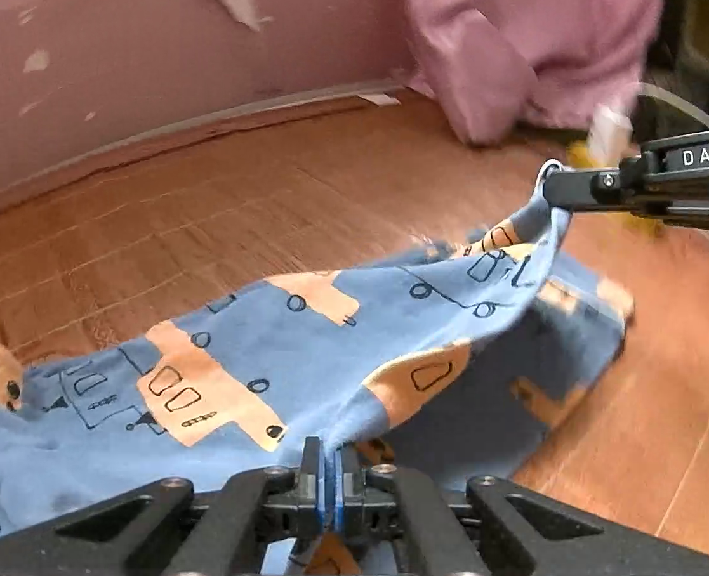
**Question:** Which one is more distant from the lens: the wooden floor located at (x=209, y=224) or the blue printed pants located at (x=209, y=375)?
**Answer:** wooden floor

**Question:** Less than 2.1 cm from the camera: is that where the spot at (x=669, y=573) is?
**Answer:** no

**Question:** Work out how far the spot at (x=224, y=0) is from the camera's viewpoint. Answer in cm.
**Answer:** 50.0

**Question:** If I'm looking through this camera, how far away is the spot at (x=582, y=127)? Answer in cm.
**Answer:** 56.4

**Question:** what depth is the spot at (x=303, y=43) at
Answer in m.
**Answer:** 0.613

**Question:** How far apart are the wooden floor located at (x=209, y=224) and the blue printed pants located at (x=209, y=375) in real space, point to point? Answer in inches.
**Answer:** 6.3

